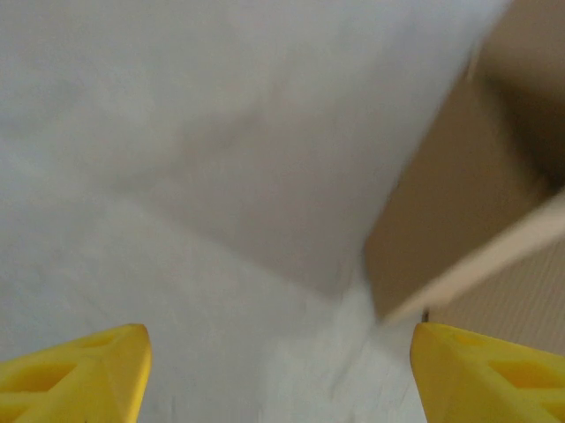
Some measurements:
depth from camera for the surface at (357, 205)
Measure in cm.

25.9 centimeters.

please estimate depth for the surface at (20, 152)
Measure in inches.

10.5 inches.

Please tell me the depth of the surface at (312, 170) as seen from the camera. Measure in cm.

27.1 centimeters.

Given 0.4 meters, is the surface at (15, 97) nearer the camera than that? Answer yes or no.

Yes.

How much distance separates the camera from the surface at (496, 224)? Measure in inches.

4.6 inches.

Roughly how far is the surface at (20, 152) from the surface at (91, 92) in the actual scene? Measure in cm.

7.5 centimeters.

